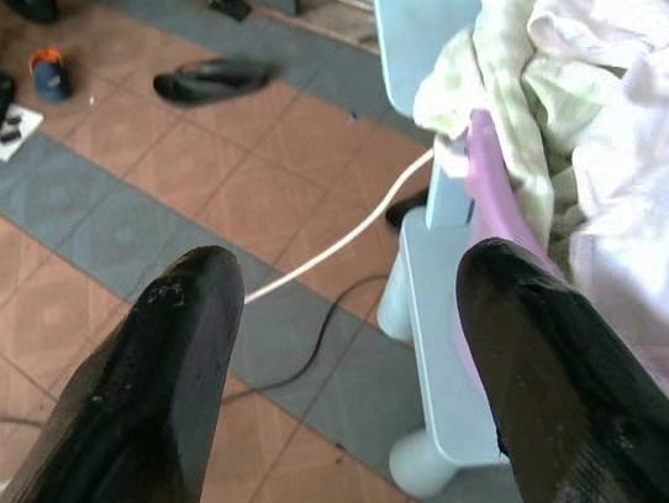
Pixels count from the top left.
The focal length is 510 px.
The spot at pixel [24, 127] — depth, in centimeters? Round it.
108 centimeters

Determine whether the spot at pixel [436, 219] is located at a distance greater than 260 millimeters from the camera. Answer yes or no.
Yes

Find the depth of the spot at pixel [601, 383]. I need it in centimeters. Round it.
6 centimeters

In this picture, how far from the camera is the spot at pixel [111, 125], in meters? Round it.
1.07 meters

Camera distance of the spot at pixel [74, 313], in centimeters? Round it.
91 centimeters

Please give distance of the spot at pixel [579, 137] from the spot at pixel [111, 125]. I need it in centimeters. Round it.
105 centimeters

